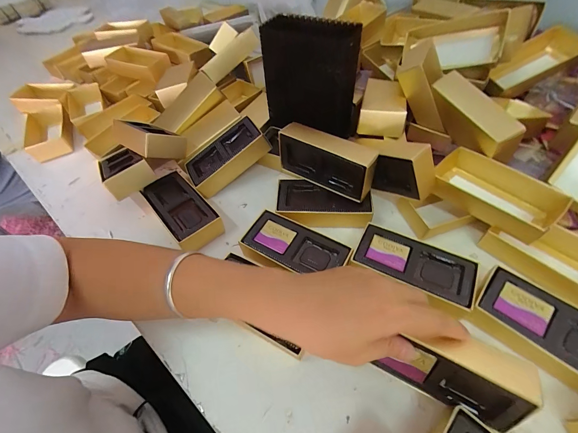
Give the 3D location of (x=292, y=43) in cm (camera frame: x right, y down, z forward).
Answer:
(0.4, -20.4, 33.5)

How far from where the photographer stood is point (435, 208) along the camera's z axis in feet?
1.187

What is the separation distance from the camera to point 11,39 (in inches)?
37.62

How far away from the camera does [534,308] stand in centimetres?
25.0

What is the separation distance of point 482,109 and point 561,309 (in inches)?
9.36

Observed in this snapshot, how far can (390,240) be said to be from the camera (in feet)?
0.998

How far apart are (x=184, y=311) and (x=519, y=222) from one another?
1.057 feet

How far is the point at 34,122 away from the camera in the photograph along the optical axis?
0.549 m

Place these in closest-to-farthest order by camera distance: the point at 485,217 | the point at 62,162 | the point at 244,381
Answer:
the point at 244,381, the point at 485,217, the point at 62,162

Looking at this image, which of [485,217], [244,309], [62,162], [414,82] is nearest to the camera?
[244,309]

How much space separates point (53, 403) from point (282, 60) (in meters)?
0.409

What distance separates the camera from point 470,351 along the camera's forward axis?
0.683 ft

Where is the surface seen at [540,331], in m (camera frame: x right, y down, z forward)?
(0.213, 0.098, 0.240)

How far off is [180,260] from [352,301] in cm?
14.4

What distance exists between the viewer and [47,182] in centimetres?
44.8

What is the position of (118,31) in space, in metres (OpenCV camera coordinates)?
(-0.396, -0.429, 0.658)

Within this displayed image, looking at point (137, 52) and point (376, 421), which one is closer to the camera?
point (376, 421)

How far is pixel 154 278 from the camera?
0.779 feet

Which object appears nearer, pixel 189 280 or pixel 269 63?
pixel 189 280

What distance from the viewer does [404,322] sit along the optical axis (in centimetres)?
19.5

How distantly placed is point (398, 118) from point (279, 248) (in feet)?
0.687

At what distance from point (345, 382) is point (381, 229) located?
0.155 metres
